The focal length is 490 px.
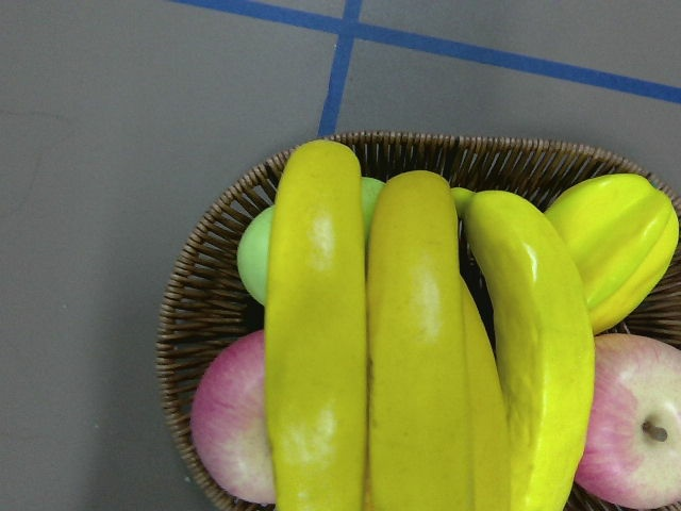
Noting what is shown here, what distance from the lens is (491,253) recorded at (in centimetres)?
22.0

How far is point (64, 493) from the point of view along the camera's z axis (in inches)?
11.78

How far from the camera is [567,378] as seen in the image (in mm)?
195

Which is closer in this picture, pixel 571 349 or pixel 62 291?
pixel 571 349

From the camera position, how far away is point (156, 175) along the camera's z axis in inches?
11.88

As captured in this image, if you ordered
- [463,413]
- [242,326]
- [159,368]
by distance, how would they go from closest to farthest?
[463,413] → [159,368] → [242,326]

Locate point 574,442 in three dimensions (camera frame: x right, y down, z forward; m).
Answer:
(0.092, 0.074, 0.193)

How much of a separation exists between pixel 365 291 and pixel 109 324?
196mm

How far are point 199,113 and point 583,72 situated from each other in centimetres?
24.2

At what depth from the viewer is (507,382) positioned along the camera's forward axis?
0.681ft

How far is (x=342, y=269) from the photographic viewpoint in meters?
0.17

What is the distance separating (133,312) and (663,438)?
286 millimetres

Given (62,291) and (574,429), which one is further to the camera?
(62,291)

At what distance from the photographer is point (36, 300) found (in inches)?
11.80

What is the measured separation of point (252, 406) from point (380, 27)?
23.6cm

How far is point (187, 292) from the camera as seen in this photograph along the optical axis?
26.4cm

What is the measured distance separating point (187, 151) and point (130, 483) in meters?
0.21

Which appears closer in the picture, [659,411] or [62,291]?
[659,411]

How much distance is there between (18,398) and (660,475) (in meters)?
0.35

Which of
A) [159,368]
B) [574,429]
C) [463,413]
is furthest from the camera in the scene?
[159,368]

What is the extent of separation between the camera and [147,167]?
0.30 m

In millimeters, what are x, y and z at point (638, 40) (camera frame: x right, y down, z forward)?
(189, -135, 310)

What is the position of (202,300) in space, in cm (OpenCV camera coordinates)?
(-7.7, 2.6, 27.2)
